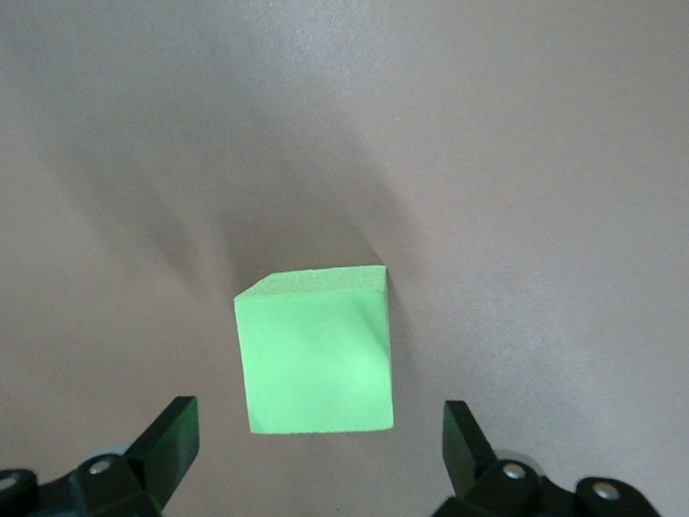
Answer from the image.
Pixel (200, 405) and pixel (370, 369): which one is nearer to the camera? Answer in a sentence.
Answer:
It's pixel (370, 369).
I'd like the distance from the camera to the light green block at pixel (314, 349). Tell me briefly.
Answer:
16.4 cm.
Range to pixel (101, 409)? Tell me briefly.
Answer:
24.5 cm, roughly.
